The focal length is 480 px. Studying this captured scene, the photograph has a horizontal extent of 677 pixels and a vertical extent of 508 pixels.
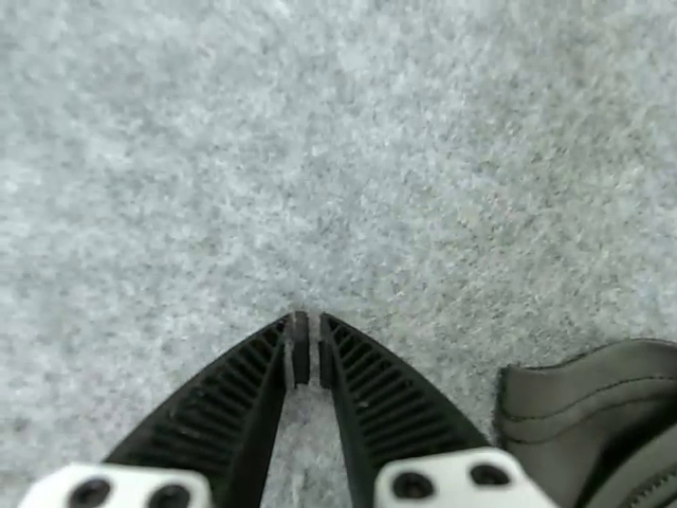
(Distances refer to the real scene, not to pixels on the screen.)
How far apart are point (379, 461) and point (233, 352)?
0.041 metres

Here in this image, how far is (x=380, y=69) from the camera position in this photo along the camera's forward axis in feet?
0.364

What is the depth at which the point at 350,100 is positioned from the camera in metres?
0.111

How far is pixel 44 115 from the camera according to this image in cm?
10.2

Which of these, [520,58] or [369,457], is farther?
[520,58]

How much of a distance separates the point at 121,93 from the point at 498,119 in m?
0.087

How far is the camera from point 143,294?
11.1cm

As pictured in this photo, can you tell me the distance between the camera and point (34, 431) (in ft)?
0.369

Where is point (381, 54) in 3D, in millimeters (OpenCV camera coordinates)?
(12, -44, 110)

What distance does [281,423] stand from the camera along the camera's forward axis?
12.2 centimetres

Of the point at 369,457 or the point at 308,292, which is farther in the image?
the point at 308,292

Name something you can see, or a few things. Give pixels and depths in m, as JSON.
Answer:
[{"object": "dark shirt", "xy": [582, 402], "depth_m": 0.130}]

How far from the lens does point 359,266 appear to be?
11.8 cm

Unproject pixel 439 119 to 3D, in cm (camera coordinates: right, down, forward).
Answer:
(2.7, -3.1, 11.5)

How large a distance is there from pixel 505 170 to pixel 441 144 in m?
0.018

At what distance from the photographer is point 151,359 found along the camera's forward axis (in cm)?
11.4

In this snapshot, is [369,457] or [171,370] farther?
[171,370]

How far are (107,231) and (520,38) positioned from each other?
106 millimetres
